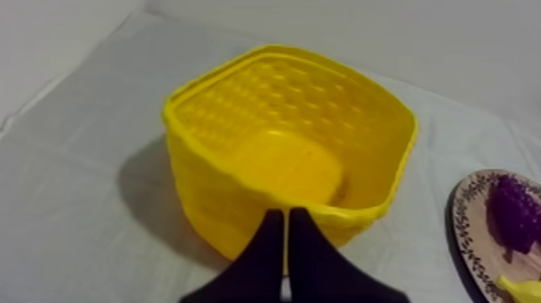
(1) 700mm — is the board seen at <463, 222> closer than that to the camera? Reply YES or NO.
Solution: YES
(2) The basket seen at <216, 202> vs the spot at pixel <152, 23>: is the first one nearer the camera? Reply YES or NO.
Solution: YES
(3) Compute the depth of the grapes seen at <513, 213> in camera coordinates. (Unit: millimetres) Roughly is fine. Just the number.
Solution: 386
